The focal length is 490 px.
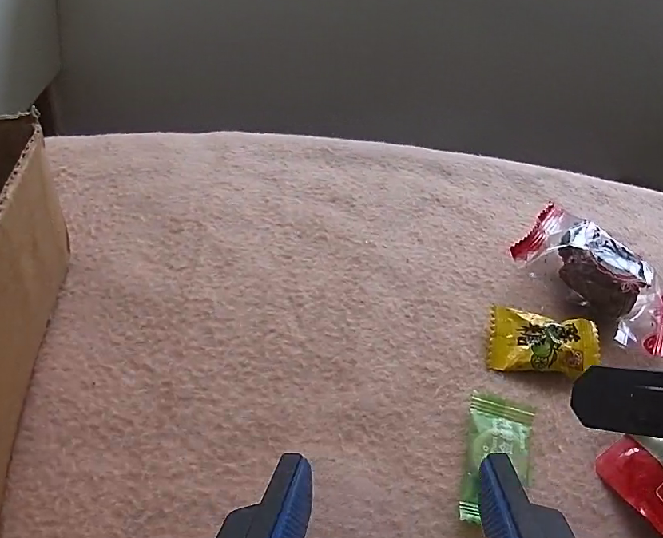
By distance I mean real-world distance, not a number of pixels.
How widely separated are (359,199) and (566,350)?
0.383ft

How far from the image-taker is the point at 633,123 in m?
0.74

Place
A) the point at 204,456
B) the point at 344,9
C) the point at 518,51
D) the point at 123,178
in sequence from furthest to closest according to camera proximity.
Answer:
the point at 518,51 > the point at 344,9 > the point at 123,178 > the point at 204,456

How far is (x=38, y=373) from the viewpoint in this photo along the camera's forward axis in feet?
0.49

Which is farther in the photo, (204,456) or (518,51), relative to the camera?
(518,51)

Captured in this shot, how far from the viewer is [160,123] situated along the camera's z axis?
27.25 inches

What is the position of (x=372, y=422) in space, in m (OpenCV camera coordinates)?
(0.013, 0.050, 0.154)

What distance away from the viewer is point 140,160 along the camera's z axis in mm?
235

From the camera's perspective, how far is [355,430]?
15.2 cm

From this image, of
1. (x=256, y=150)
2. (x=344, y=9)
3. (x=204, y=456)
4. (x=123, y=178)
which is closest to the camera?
(x=204, y=456)

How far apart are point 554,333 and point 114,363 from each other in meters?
0.17

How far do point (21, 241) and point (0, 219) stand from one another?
0.061ft

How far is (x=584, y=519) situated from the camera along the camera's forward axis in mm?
135

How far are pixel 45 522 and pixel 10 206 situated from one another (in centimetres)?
9.2

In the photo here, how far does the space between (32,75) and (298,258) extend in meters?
0.55

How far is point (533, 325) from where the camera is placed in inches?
7.23

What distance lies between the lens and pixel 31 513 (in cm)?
11.6

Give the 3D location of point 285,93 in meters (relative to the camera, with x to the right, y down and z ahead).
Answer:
(-0.071, -0.255, 0.684)

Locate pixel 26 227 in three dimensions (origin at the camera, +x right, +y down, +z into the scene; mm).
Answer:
(-98, -16, 136)

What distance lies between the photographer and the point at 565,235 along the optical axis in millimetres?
208

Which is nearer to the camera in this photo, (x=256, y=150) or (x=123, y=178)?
(x=123, y=178)

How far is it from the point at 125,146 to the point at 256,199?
85mm

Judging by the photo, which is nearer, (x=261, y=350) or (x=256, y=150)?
(x=261, y=350)
